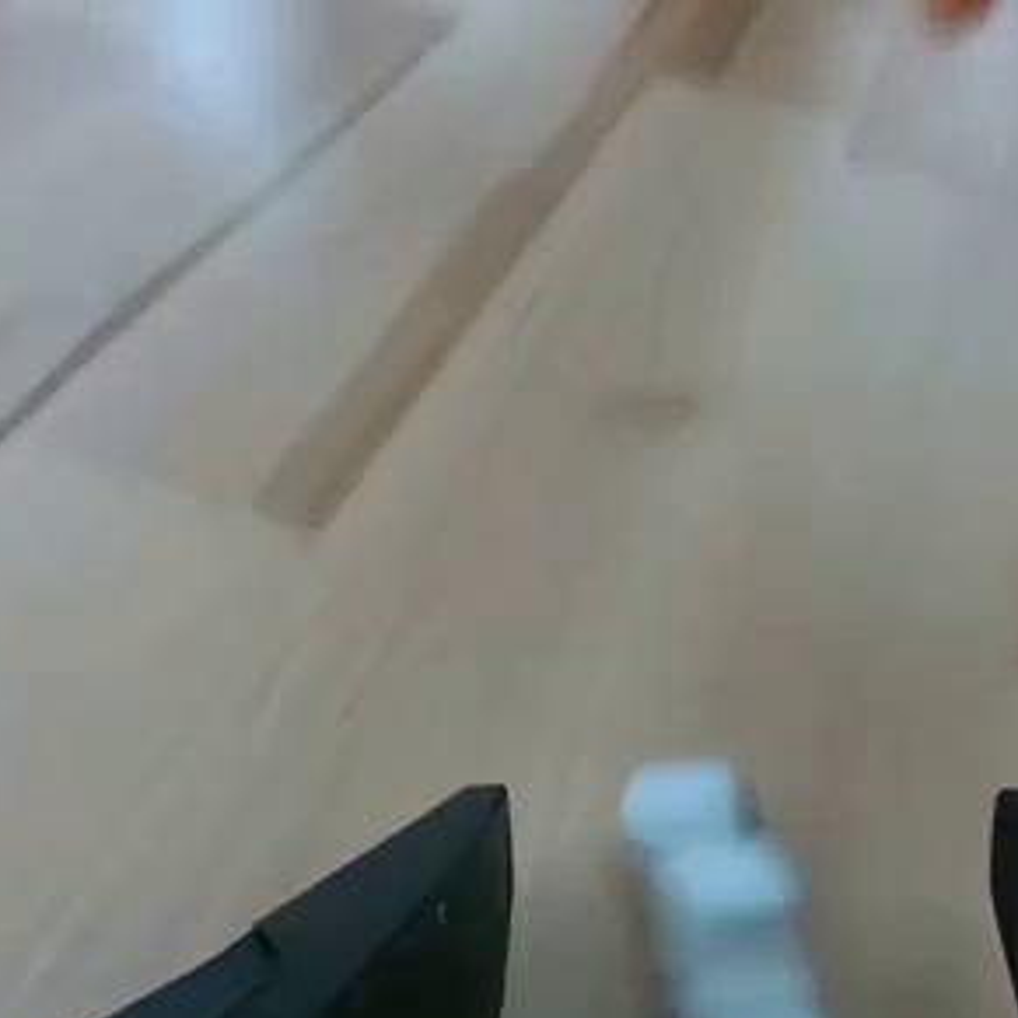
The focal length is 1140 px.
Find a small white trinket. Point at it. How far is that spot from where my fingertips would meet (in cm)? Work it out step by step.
Where the fingertips would meet: pixel (759, 838), depth ≈ 11.0 cm
Small white trinket: pixel (715, 939), depth ≈ 10.0 cm
Forward = object depth - fingertip depth = 10.0 - 11.0 = -1.0 cm
Right of the fingertips ≈ -0.5 cm
Down from the fingertips ≈ 0.7 cm
Straight-line distance = √(forward² + right² + down²) = √((-1.0)² + (-0.5)² + 0.7²) = 1.3 cm
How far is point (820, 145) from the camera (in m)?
0.230
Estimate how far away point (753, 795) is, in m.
0.124
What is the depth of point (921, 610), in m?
0.147
